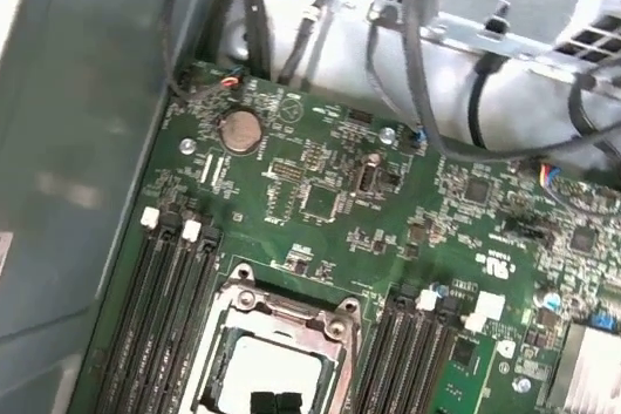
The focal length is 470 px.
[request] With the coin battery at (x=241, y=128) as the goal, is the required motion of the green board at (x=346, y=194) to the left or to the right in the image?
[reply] Left
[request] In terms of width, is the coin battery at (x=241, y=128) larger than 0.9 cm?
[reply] Yes
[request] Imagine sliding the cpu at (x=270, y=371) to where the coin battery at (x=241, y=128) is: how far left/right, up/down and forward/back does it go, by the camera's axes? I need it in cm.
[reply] Left: 1.4 cm, then up: 11.8 cm, then forward: 0.7 cm
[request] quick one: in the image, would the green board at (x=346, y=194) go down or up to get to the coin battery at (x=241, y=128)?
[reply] Up
